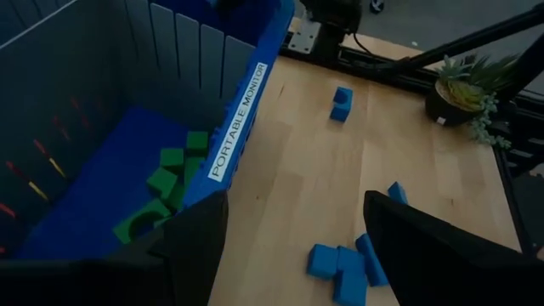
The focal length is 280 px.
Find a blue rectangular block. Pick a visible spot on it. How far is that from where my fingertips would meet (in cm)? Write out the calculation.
Where the fingertips would meet: pixel (299, 203), depth ≈ 11.0 cm
Blue rectangular block: pixel (324, 254), depth ≈ 33.3 cm
Ahead = object depth - fingertip depth = 33.3 - 11.0 = 22.3 cm
Right of the fingertips ≈ 5.1 cm
Down from the fingertips ≈ 10.1 cm
Straight-line distance = √(ahead² + right² + down²) = √(22.3² + 5.1² + 10.1²) = 25.0 cm
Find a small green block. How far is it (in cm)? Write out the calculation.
Pixel: (161, 181)
Edge pixels: (154, 194), (167, 171)
Apparent size = √((167 - 154)² + (194 - 171)²) = 26 px
Real size ≈ 3.5 cm
Depth = focal length × real size / apparent size = 280 × 3.5 / 26 = 37.7 cm
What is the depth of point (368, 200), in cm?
10.3
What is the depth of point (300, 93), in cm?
54.1
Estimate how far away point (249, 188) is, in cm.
40.5
